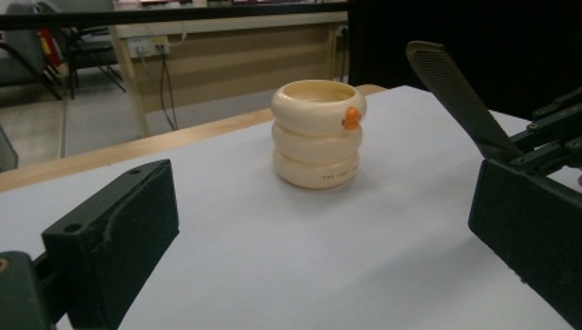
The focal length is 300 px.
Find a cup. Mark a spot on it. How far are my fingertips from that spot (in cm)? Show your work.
Where the fingertips would meet: at (316, 184), depth ≈ 11.4 cm
Cup: at (317, 106), depth ≈ 28.5 cm
Forward = object depth - fingertip depth = 28.5 - 11.4 = 17.1 cm
Right of the fingertips ≈ 1.6 cm
Down from the fingertips ≈ -6.3 cm
Total distance = √(forward² + right² + down²) = √(17.1² + 1.6² + (-6.3)²) = 18.3 cm
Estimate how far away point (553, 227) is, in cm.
7.0
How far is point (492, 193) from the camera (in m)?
0.087
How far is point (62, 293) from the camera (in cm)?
5.7
